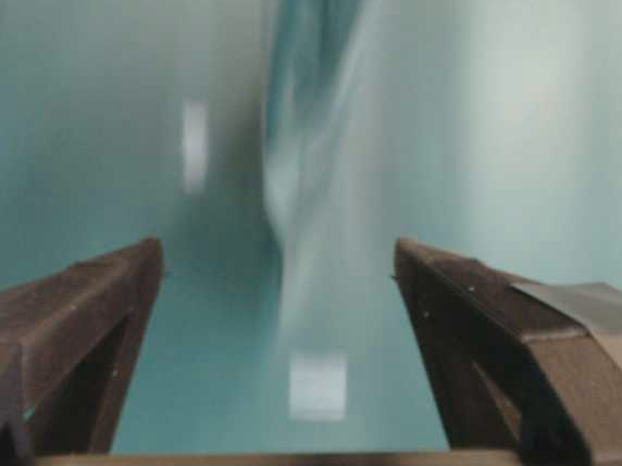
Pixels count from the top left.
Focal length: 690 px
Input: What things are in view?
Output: Two dark brown gripper fingers, a blurry teal surface, pale patches
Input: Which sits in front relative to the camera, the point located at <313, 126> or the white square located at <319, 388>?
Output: white square
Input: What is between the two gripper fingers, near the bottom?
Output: A blurry whitish square patch is between the two gripper fingers.
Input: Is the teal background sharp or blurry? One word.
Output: Blurry
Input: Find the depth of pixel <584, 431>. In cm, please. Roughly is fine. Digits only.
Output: 7
